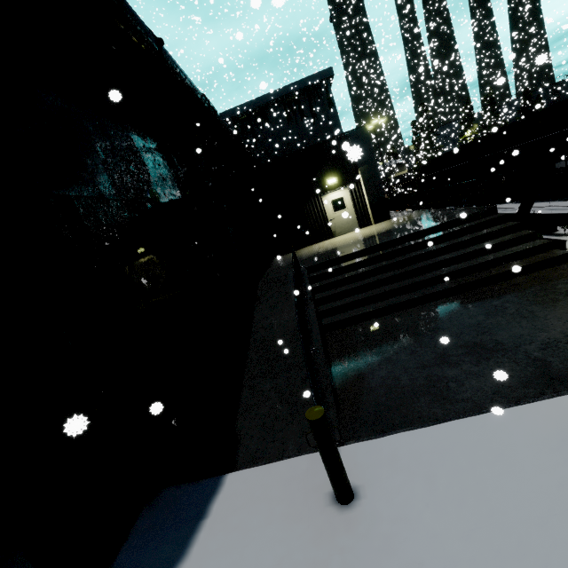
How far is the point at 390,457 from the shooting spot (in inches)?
140

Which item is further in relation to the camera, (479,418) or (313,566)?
(479,418)

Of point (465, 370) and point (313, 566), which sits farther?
point (465, 370)

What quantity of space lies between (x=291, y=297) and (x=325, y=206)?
9.07 meters

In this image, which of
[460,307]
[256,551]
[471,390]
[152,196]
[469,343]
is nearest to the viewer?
[256,551]

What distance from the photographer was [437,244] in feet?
30.0

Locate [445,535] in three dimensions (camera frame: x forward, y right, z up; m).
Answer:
(2.62, 1.49, -2.33)

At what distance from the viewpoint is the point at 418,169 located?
26719mm

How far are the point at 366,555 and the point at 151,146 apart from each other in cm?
1083

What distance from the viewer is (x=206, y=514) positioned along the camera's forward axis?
3.67 metres

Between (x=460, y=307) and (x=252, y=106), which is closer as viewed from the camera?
(x=460, y=307)

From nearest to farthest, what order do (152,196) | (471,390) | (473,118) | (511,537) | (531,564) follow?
1. (531,564)
2. (511,537)
3. (471,390)
4. (152,196)
5. (473,118)

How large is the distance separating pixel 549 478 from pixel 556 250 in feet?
23.2

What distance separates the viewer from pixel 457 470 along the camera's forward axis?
313 centimetres

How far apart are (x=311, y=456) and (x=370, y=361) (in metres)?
2.48

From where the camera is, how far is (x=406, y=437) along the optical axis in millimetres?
3766

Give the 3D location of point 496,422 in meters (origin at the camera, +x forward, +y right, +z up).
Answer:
(3.52, 2.63, -1.72)

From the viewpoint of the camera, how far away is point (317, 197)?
623 inches

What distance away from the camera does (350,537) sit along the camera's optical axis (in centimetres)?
287

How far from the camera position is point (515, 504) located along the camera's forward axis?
8.75 feet

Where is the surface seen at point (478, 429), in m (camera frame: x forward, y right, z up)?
(3.51, 2.40, -1.80)

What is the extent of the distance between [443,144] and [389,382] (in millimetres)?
90319

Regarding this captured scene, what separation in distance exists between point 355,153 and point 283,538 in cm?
417
